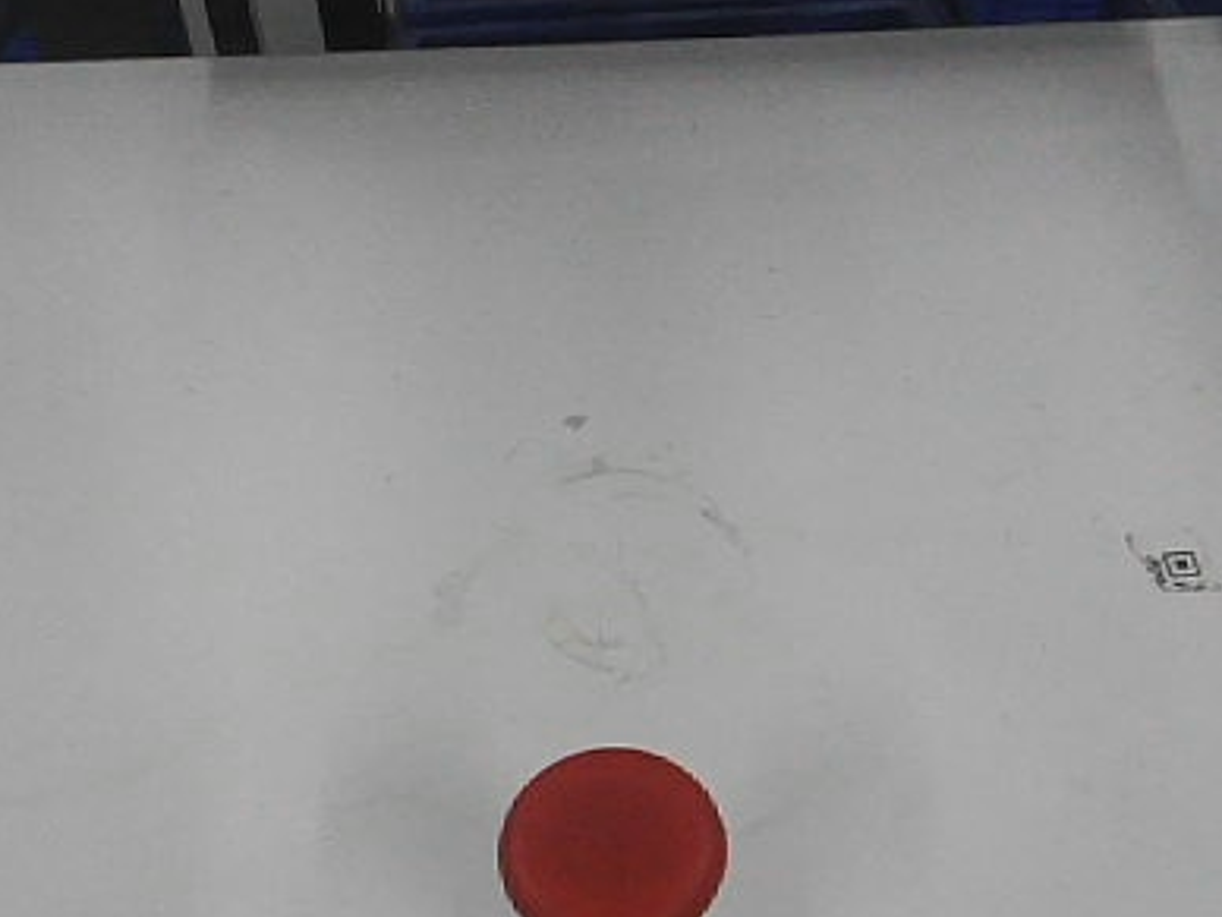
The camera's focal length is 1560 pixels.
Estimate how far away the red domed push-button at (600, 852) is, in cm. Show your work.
Real size ≈ 3.8 cm
Edges: (502, 852), (725, 852)
Size in pixels = 725 - 502 = 223 px
Depth = focal length · real size / size in pixels = 1560 · 3.8 / 223 = 26.6 cm
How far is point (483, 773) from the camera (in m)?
0.360
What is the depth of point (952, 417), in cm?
42.1
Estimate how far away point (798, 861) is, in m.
0.349
